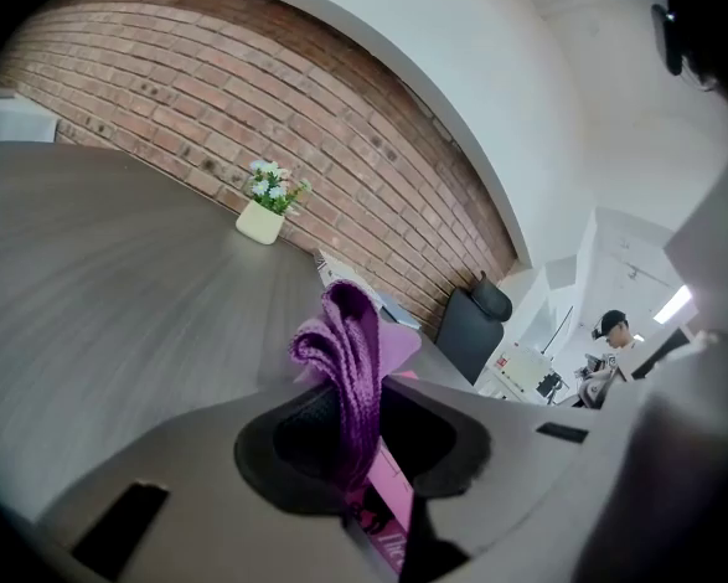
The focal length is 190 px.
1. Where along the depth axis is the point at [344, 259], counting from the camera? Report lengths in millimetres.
It's 662 millimetres away.
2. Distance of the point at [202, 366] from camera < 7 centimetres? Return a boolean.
False
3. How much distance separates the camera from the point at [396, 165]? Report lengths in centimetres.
Close to 57.4 centimetres.
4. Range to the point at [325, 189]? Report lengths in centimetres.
The point at [325, 189] sits about 53.4 centimetres away.
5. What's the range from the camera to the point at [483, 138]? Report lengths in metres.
Maybe 0.482 metres.
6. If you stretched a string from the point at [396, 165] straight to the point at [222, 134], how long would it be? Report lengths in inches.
I'd say 22.1 inches.
